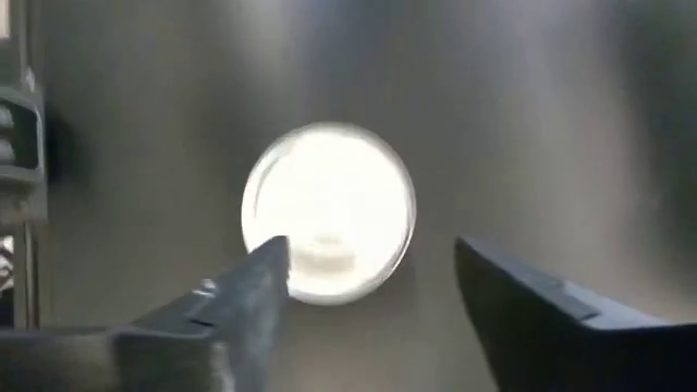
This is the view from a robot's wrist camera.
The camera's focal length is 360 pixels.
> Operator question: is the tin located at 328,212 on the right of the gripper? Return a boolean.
False
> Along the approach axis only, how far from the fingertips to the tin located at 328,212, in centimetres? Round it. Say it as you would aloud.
Nine centimetres
